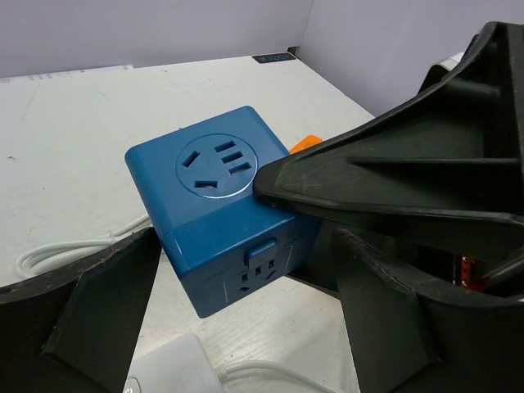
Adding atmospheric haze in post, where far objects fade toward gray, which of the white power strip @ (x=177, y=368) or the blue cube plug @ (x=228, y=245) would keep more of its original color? the blue cube plug
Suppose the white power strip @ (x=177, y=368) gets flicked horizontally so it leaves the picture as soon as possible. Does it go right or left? left
